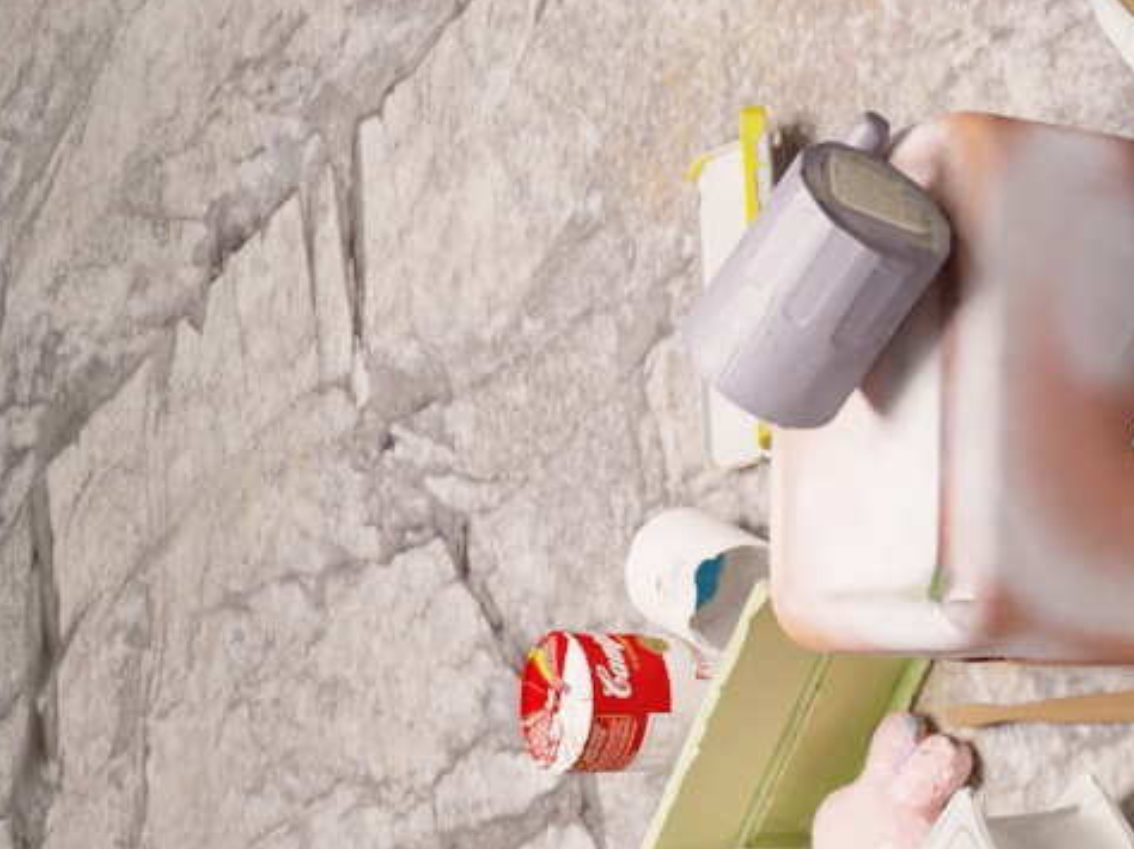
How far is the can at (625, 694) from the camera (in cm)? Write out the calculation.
Edges: (518, 694), (705, 694)
Actual span ≈ 11.4 cm
Span in pixels = 705 − 518 = 187 px
Focal length ≈ 2200 px
Depth = focal length × actual span / span in pixels = 2200 × 11.4 / 187 = 134.1 cm
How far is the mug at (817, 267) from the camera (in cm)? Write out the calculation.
Edges: (897, 169), (731, 403)
Actual span ≈ 13.0 cm
Span in pixels = √((897 − 731)² + (403 − 169)²) = 287 px
Depth = focal length × actual span / span in pixels = 2200 × 13.0 / 287 = 99.7 cm
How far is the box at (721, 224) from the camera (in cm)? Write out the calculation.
Edges: (744, 107), (742, 470)
Actual span ≈ 22.4 cm
Span in pixels = √((744 − 742)² + (470 − 107)²) = 363 px
Depth = focal length × actual span / span in pixels = 2200 × 22.4 / 363 = 135.8 cm
